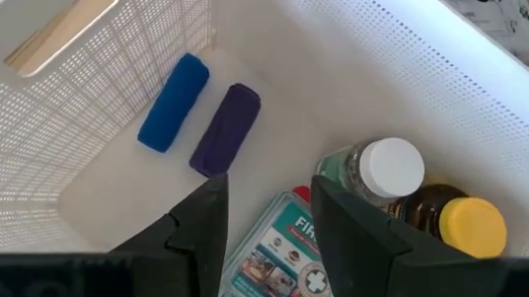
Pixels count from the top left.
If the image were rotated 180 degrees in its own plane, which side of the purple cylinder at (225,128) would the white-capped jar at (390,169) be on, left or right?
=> left
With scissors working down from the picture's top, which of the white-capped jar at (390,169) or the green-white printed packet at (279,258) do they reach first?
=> the white-capped jar
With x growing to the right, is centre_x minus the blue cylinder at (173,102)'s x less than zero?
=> no
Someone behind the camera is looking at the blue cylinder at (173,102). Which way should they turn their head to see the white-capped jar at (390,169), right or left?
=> right
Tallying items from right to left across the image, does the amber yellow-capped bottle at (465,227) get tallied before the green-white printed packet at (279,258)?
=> yes
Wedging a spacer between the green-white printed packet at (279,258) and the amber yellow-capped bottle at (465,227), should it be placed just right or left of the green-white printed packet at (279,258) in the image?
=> right
